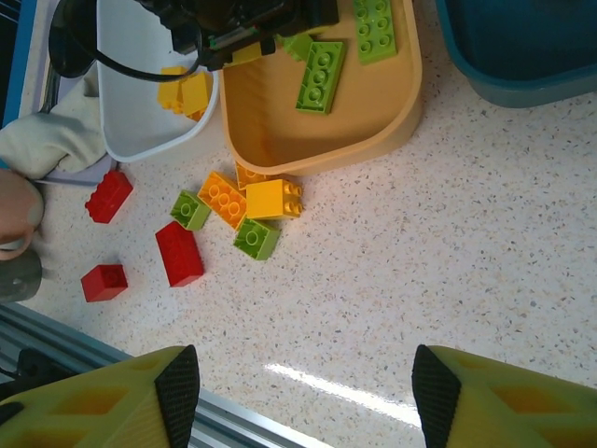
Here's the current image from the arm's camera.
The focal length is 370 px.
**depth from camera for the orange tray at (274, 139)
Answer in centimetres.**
35.0

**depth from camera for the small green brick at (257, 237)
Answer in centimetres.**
33.6

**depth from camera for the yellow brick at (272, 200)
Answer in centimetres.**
32.0

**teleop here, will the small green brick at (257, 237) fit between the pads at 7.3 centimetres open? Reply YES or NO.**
YES

